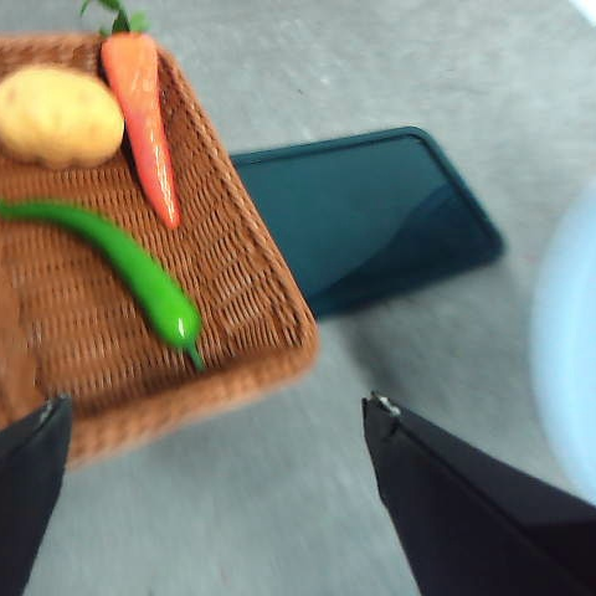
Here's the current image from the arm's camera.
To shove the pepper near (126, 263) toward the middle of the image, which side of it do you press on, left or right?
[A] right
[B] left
B

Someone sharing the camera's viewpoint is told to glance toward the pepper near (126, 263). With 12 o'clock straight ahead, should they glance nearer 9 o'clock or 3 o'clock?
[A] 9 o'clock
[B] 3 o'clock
A

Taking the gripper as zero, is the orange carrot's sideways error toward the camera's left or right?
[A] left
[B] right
A

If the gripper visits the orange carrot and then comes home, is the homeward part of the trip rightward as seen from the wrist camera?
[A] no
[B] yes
B

